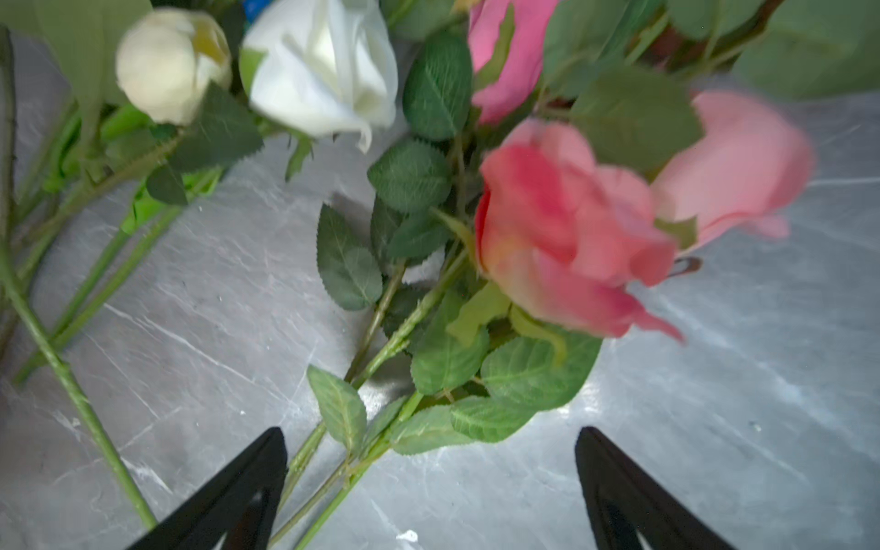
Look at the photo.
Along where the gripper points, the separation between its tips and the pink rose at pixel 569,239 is 16 mm.
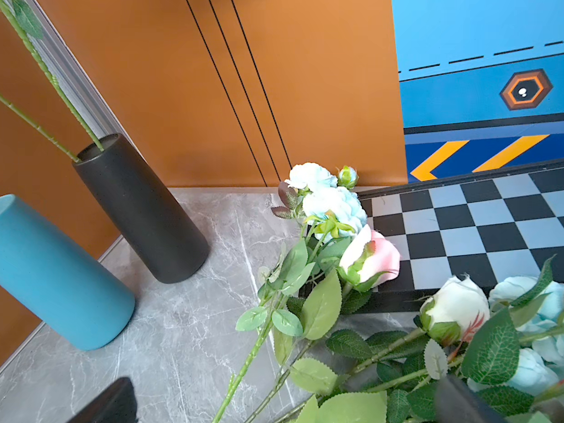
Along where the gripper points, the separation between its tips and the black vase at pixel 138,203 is 304 mm.
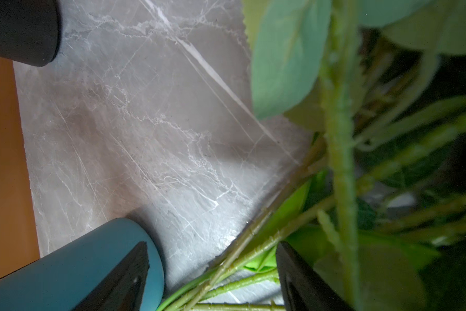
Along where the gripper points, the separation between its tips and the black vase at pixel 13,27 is 172 mm.
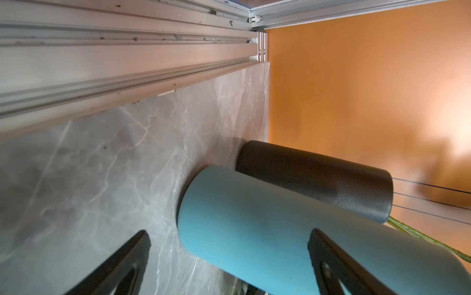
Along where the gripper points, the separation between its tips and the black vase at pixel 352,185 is 112 mm.
